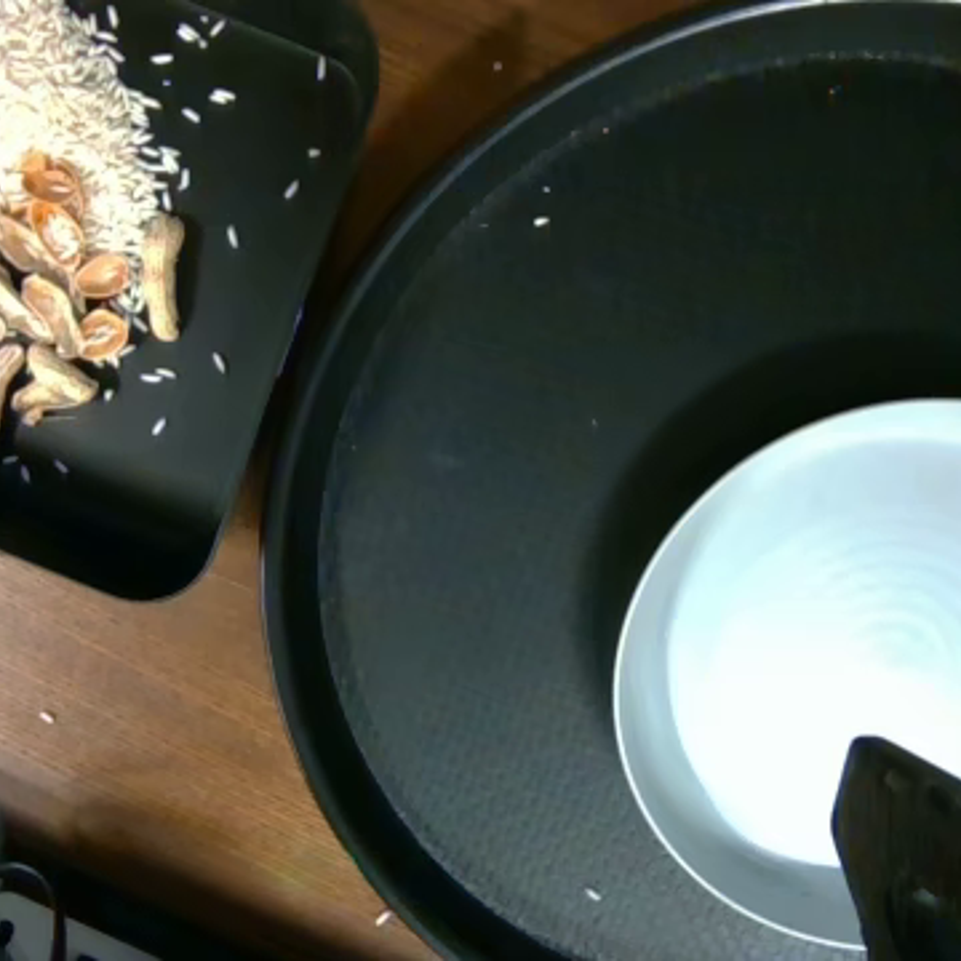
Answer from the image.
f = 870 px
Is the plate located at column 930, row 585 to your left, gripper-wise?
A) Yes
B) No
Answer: B)
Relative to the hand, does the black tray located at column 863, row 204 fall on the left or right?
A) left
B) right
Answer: B)
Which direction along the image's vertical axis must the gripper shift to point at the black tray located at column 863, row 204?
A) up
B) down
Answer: A)
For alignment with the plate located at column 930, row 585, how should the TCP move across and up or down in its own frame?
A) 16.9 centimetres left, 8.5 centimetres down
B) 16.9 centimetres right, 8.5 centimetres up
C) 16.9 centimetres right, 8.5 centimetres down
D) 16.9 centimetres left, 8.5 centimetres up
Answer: C)
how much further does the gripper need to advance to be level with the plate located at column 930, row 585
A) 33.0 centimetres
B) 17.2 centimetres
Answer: B)
